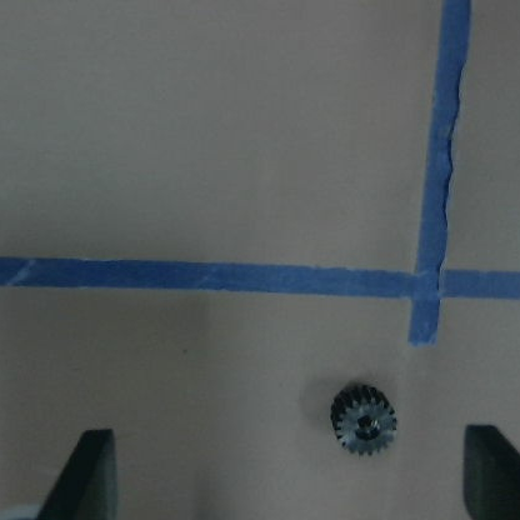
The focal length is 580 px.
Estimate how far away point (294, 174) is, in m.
0.194
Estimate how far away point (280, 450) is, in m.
0.210
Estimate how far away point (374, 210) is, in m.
0.197
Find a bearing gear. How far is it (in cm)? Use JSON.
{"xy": [364, 416], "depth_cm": 20.1}
